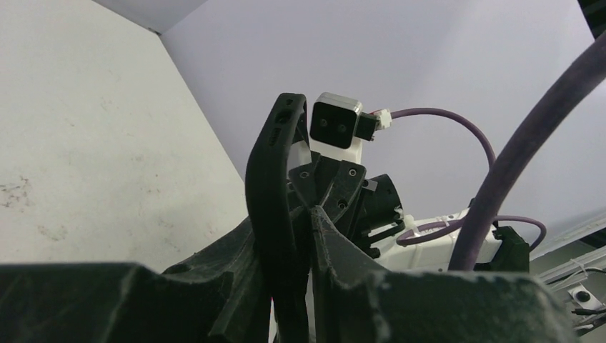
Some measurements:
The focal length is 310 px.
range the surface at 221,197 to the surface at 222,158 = 0.142 m.
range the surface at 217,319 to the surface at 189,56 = 0.884 m.
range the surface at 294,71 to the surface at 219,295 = 0.789 m.
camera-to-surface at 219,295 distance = 0.063 m.
